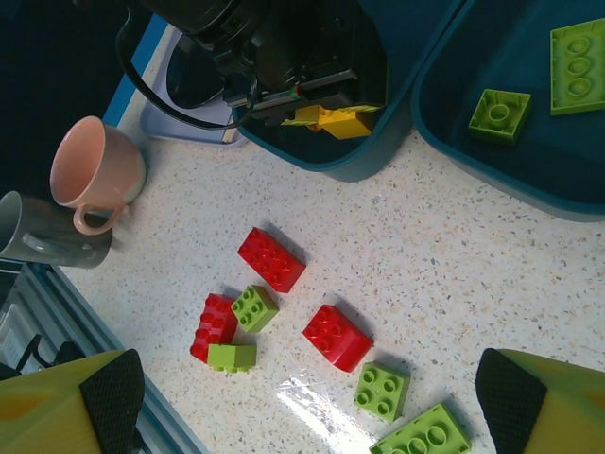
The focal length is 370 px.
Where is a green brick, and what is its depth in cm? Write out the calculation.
Pixel: (383, 387)
Opposite edges: (358, 384), (404, 399)
Size in pixels = √((404 - 358)² + (399 - 384)²) = 48 px
Physical size ≈ 3.4 cm
Depth = focal length × physical size / size in pixels = 370 × 3.4 / 48 = 26.2 cm
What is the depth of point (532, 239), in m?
0.256
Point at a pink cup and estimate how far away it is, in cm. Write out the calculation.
Pixel: (97, 172)
Opposite edges: (67, 206), (125, 136)
Size in pixels = √((125 - 67)² + (206 - 136)²) = 91 px
Physical size ≈ 10.9 cm
Depth = focal length × physical size / size in pixels = 370 × 10.9 / 91 = 44.3 cm
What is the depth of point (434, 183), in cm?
30.0
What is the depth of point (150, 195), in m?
0.488
